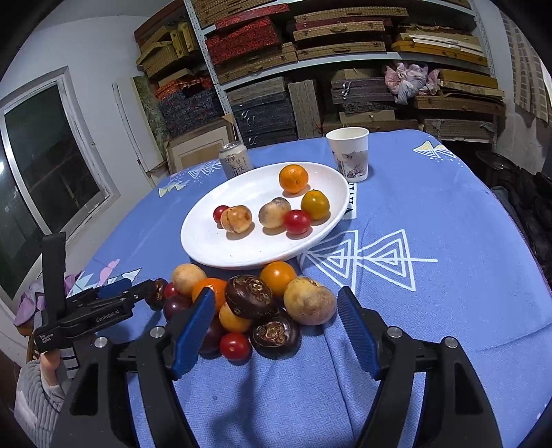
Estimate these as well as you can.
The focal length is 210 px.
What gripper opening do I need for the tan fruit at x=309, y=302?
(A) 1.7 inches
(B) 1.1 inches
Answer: (A) 1.7 inches
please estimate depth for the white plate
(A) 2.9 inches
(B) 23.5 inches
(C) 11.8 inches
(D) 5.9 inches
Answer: (C) 11.8 inches
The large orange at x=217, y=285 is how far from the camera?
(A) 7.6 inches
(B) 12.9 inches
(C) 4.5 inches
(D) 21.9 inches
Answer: (A) 7.6 inches
